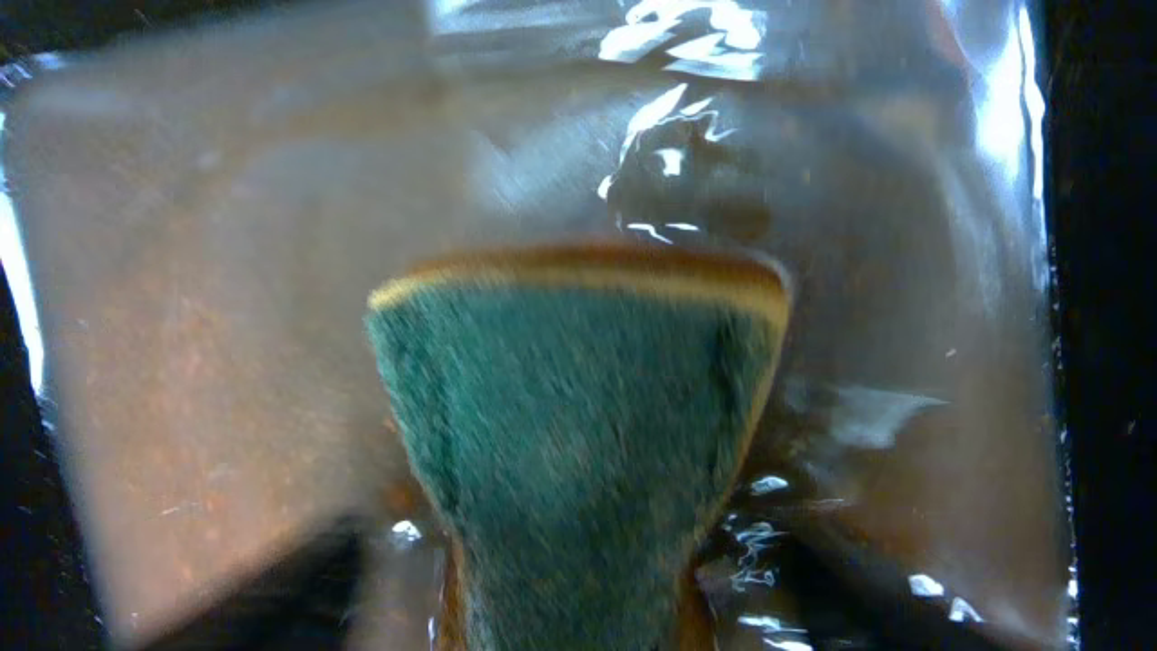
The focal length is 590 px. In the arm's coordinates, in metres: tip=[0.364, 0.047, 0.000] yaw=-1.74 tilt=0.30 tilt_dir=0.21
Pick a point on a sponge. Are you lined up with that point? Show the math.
Sponge: pixel (579, 454)
Spot straight below the gripper: (572, 536)
Gap right in the image ≈ 0.001 m
Gap up in the image ≈ 0.014 m
Image right, in the arm's axes = (cos(yaw), sin(yaw)) = (cos(-1.74), sin(-1.74)) = (-0.168, -0.986)
Image up, in the arm's axes = (-sin(yaw), cos(yaw)) = (0.986, -0.168)
Move = gap right × image right + gap up × image up = 0.001 × (-0.168, -0.986) + 0.014 × (0.986, -0.168) = (0.014, -0.003) m
Goal = tip + move = (0.364, 0.047) + (0.014, -0.003) = (0.378, 0.044) m
Length of the move = √(0.014² + (-0.003)²) = 0.014 m
Lined up (within 0.02 m)? 0.014 < 0.02, so yes
